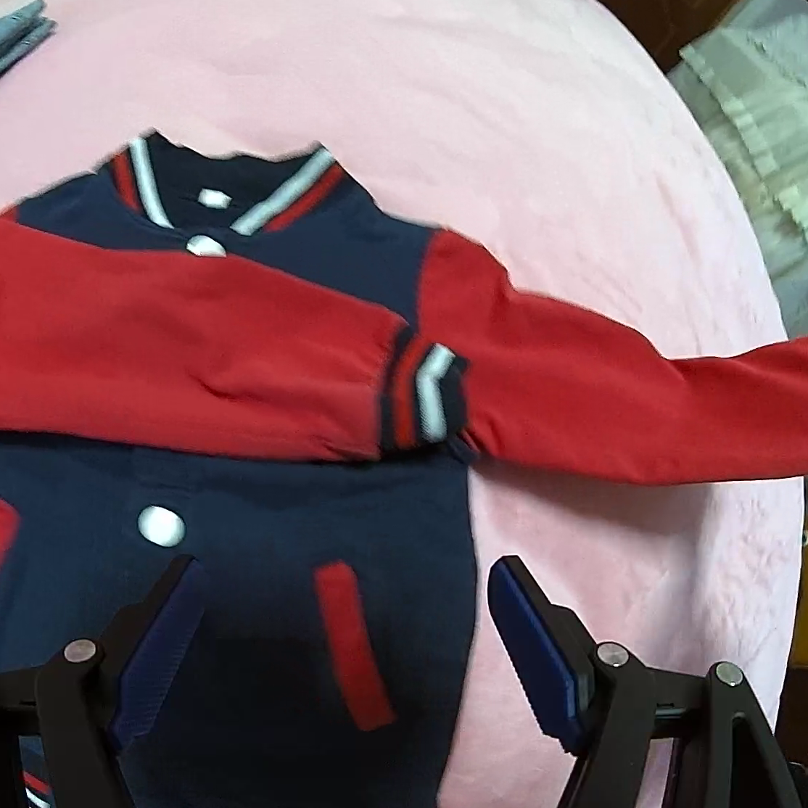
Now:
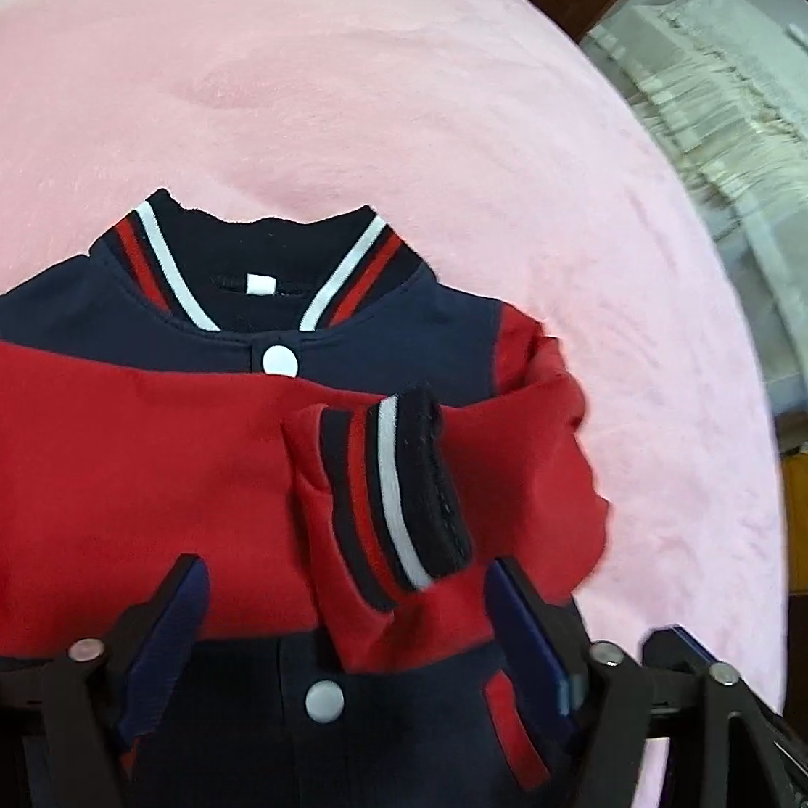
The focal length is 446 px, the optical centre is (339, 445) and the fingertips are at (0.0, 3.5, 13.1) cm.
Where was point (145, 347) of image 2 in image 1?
[111, 233]
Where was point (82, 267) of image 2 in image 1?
[88, 181]
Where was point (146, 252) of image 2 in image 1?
[132, 171]
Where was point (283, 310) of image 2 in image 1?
[226, 216]
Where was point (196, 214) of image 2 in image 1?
[183, 149]
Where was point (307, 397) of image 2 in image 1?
[216, 272]
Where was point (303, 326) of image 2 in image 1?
[238, 229]
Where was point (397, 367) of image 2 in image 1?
[319, 269]
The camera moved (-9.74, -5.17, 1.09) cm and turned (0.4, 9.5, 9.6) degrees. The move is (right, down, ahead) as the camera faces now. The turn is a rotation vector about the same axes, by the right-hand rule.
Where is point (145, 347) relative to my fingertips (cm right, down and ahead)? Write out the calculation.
Match in image 1: (111, 233)
Lens distortion: too large to triangulate
Depth ≈ 17.7 cm
Right of the camera ≈ -8.4 cm
Down from the camera ≈ -4.3 cm
From the fingertips = (right, down, depth) - fingertips = (-8.4, -4.3, 17.7) - (0.0, 3.5, 13.1) = (-8.4, -7.8, 4.6) cm
Would closing now pinch that exact spot? no
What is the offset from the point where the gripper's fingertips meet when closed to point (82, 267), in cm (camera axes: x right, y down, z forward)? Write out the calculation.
Match in image 1: (88, 181)
Lens distortion: too large to triangulate
Depth ≈ 16.7 cm
Right of the camera ≈ -11.7 cm
Down from the camera ≈ -8.1 cm
From the fingertips = (right, down, depth) - fingertips = (-11.7, -8.1, 16.7) - (0.0, 3.5, 13.1) = (-11.7, -11.6, 3.6) cm
Would closing now pinch that exact spot? no
